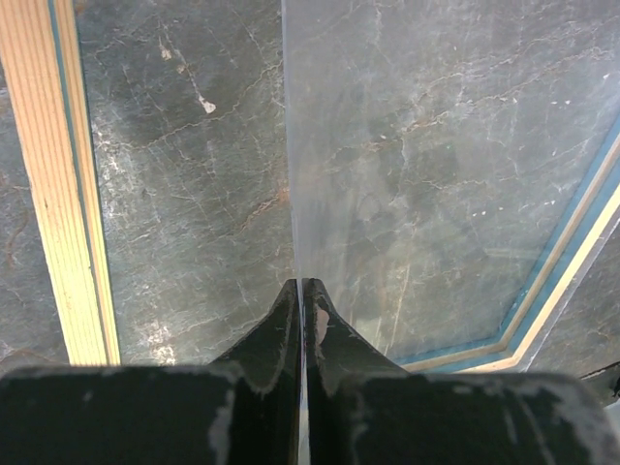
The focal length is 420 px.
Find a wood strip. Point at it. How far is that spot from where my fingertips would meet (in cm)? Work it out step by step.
Where the fingertips would meet: at (303, 286), depth ≈ 14.9 cm
Wood strip: at (49, 108), depth ≈ 14.7 cm
Ahead = object depth − fingertip depth = 14.7 − 14.9 = -0.2 cm
Right of the fingertips ≈ -9.0 cm
Down from the fingertips ≈ -6.3 cm
Distance = √(ahead² + right² + down²) = √((-0.2)² + (-9.0)² + (-6.3)²) = 11.0 cm
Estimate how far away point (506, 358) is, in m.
0.365
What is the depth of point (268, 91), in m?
0.173
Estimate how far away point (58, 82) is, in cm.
14.3
